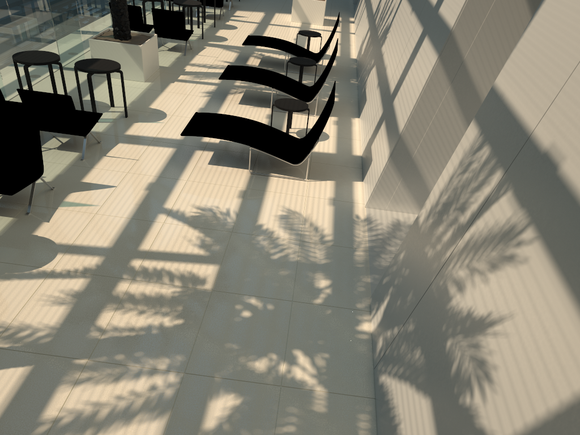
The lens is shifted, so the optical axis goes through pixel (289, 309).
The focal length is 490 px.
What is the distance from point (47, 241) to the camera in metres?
5.38

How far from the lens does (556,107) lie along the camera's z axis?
279 cm

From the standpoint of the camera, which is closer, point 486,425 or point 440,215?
point 486,425

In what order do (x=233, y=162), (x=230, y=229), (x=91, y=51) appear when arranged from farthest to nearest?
1. (x=91, y=51)
2. (x=233, y=162)
3. (x=230, y=229)

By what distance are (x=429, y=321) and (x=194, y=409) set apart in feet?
6.32

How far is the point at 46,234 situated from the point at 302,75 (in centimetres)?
766

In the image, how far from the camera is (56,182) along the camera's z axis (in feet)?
20.9

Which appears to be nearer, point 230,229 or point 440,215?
point 440,215

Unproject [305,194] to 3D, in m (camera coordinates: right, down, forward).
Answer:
(0.21, -1.58, 6.78)

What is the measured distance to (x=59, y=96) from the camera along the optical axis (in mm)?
6333

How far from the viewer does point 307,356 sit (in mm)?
4454

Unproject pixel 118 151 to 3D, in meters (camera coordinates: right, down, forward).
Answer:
(-2.51, -2.31, 7.21)

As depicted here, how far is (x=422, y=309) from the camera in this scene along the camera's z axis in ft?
12.4

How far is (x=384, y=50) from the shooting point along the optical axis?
29.2 ft

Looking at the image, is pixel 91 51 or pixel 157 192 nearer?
pixel 157 192

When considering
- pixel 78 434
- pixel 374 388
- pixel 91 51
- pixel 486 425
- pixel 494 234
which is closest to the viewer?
pixel 486 425

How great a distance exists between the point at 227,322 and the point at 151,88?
265 inches

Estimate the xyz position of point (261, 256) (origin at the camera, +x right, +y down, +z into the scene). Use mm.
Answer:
(-316, -592, 5562)

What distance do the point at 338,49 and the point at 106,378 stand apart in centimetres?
1211

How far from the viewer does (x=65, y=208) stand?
5.91 meters

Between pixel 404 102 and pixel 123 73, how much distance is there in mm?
6023

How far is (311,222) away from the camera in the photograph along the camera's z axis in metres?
6.24

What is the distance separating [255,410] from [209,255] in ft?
7.10
